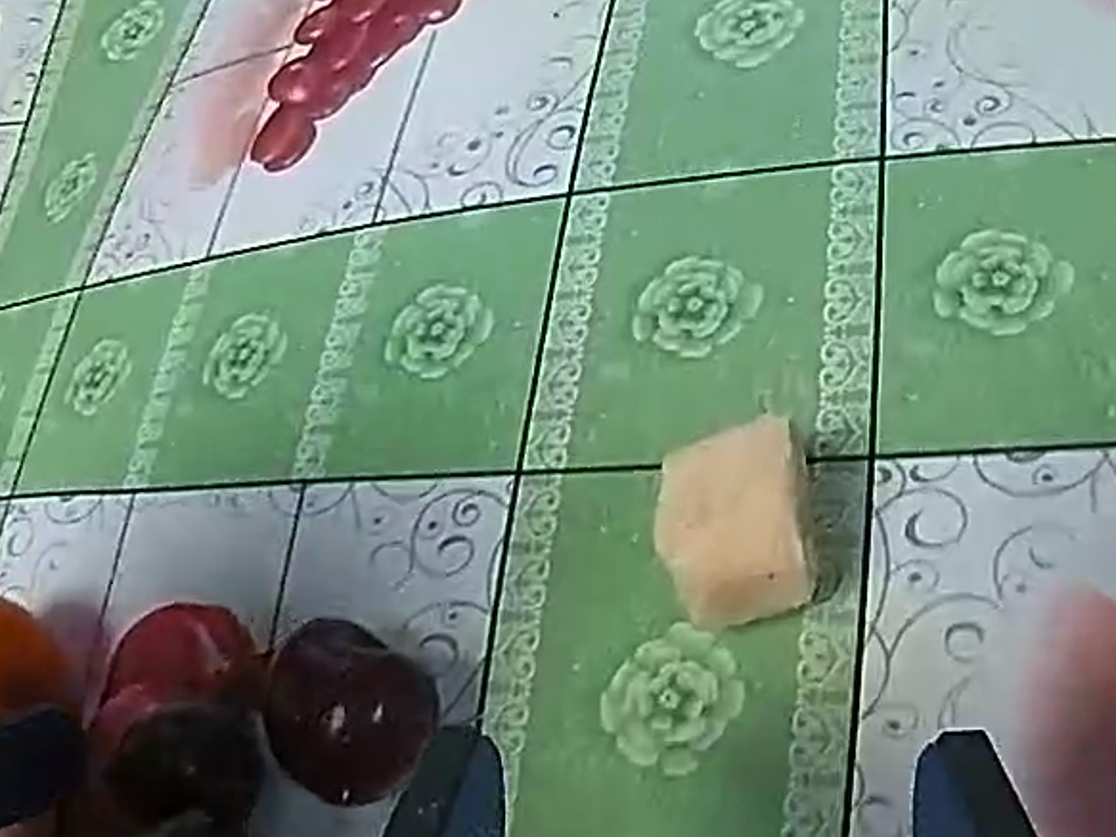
If this photo were flipped left to right, which half would the plums appear in, left or right?
Answer: Right
To line the pale cube at x=737, y=521 up horizontally with the plums in the image, which way should it slide, left or right?
Answer: Left
Scanning the photo from top to bottom, do you reach the pale cube at x=737, y=521 after the plums?
Answer: No
